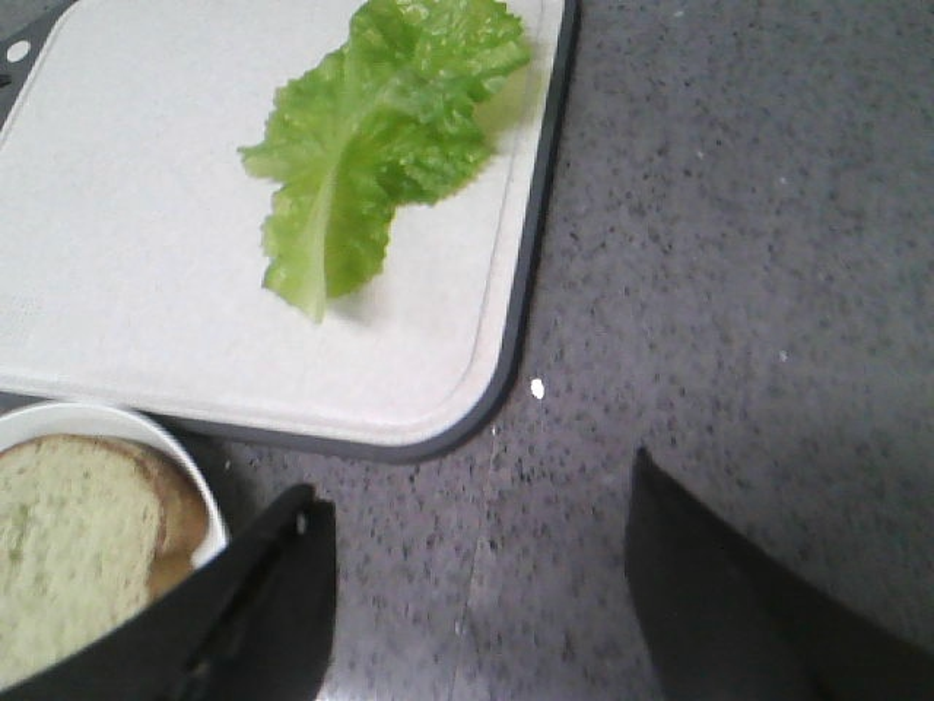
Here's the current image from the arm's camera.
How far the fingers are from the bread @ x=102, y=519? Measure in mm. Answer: Approximately 198 millimeters
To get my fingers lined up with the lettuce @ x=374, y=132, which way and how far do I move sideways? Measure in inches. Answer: 1.6 inches left
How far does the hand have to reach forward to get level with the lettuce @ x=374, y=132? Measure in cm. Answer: Approximately 21.5 centimeters
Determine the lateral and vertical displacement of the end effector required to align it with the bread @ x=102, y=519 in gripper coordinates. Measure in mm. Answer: 133 millimeters left, 83 millimeters down
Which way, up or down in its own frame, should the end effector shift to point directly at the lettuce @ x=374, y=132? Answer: Up
